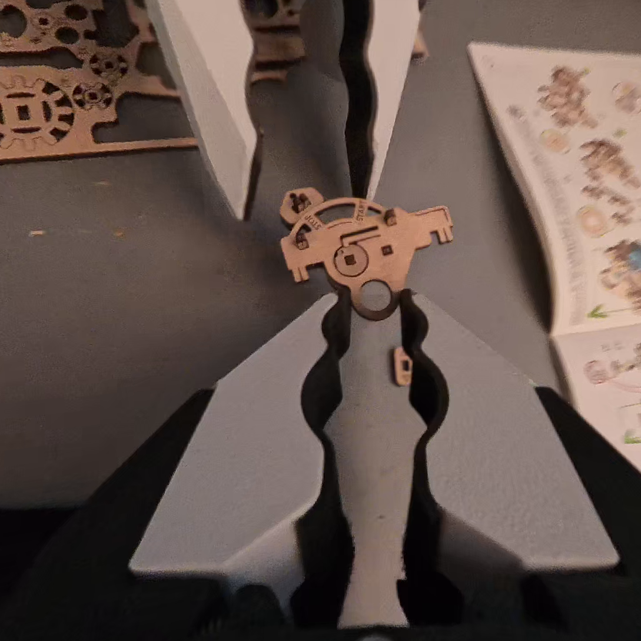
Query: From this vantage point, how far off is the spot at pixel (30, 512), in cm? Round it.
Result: approximately 14 cm
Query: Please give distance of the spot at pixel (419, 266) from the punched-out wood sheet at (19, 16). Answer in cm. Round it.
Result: approximately 18 cm
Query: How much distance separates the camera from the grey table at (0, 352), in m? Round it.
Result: approximately 0.16 m
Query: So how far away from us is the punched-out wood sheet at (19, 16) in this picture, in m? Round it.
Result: approximately 0.20 m
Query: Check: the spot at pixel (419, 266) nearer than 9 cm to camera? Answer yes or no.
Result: no
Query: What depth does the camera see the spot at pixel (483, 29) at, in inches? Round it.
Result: approximately 9 in
